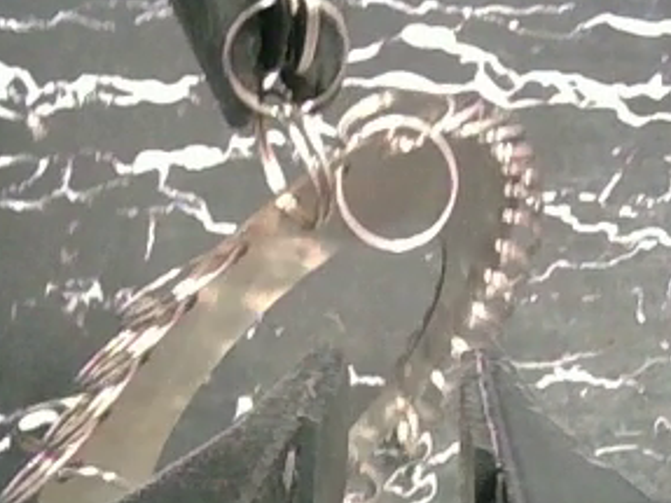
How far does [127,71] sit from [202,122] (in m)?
0.037

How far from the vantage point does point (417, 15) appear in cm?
41.4

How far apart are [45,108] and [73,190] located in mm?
39

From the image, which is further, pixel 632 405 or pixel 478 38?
pixel 478 38

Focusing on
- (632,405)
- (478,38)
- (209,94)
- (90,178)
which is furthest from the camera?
(478,38)

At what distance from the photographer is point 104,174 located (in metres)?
0.351

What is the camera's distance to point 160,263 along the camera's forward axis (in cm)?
33.2

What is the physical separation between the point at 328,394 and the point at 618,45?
317 mm

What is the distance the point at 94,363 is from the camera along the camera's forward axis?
12.11 inches

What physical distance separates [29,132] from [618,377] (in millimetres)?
215

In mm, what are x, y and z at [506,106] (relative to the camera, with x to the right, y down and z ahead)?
(67, -56, 388)

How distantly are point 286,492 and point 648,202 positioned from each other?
0.951ft

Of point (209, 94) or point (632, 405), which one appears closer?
point (632, 405)

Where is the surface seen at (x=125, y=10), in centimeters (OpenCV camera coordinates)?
(-7.9, -9.2, 40.0)

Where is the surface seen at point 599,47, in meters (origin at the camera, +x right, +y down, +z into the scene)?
(0.110, -0.085, 0.413)

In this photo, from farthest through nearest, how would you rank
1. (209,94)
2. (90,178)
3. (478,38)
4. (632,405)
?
(478,38) > (209,94) > (90,178) > (632,405)

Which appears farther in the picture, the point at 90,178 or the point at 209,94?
the point at 209,94

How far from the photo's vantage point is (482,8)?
42.0 cm

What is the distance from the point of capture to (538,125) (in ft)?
1.256

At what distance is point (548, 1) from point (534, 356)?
0.585 ft

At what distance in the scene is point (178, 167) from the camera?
14.02 inches

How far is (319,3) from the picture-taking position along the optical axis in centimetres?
13.9

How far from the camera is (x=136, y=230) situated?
339 millimetres
